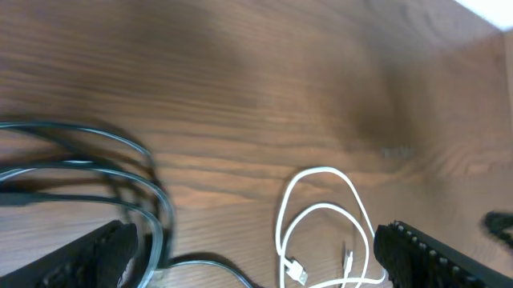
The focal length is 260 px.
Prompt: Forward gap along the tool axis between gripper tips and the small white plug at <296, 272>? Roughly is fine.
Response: 4 in

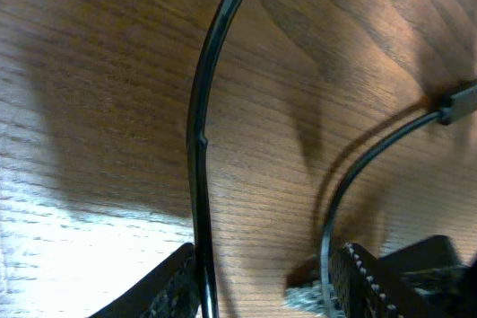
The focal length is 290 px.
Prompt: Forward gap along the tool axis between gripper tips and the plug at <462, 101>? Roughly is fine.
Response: 3 in

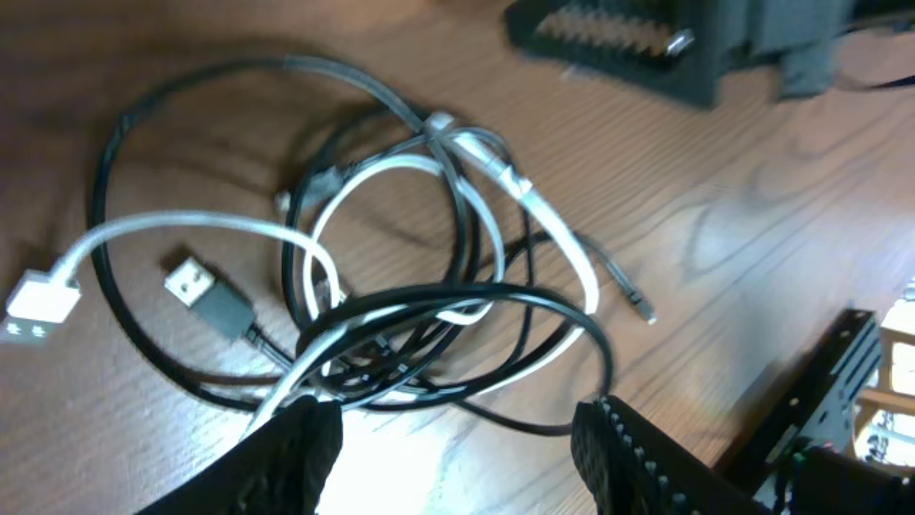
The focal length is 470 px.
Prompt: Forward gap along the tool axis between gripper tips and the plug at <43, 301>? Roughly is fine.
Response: 2 in

